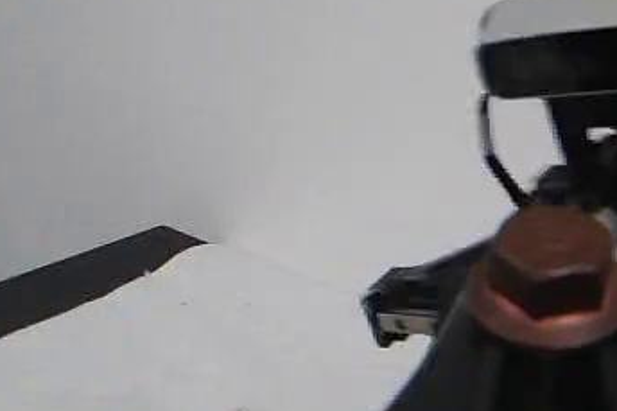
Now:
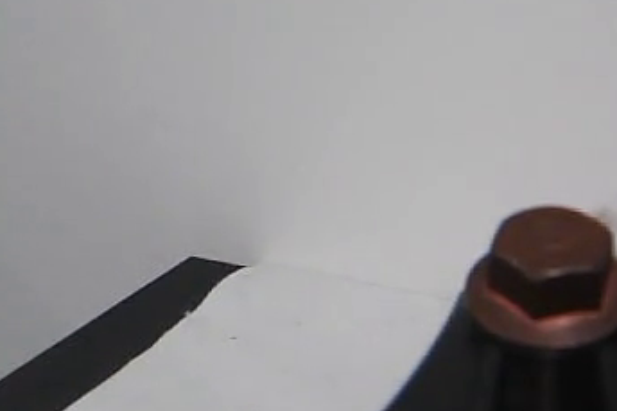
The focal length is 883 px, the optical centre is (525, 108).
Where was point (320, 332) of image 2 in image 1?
[263, 314]
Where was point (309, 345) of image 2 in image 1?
[250, 322]
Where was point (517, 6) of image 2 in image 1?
hidden
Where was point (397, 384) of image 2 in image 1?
[323, 372]
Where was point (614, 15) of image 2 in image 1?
hidden
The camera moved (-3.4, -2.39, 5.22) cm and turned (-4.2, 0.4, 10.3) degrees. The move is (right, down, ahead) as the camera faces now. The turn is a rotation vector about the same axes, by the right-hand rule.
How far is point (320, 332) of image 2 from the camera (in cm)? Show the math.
In image 1: (263, 314)
Lens distortion: small
Without the rotation = (263, 314) rotated by (4.2, -0.4, -10.3) degrees = (295, 291)
Shift in y = 291 − 332 = -41 px
Pixels from centre = 291 − 108 = 183 px
Depth = (focal length × move down − pixels from centre × move ahead) ÷ shift = (883 × (-2.39) − 183 × 5.22) ÷ (-41) = (-2110.37 − 955.26) ÷ (-41) = -3065.63 ÷ (-41) = 74.8 cm
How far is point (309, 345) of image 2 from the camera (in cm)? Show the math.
In image 1: (250, 322)
Lens distortion: small
Without the rotation = (250, 322) rotated by (4.2, -0.4, -10.3) degrees = (284, 301)
Shift in y = 301 − 345 = -44 px
Pixels from centre = 301 − 108 = 193 px
Depth = (focal length × move down − pixels from centre × move ahead) ÷ shift = (883 × (-2.39) − 193 × 5.22) ÷ (-44) = (-2110.37 − 1007.46) ÷ (-44) = -3117.83 ÷ (-44) = 70.9 cm
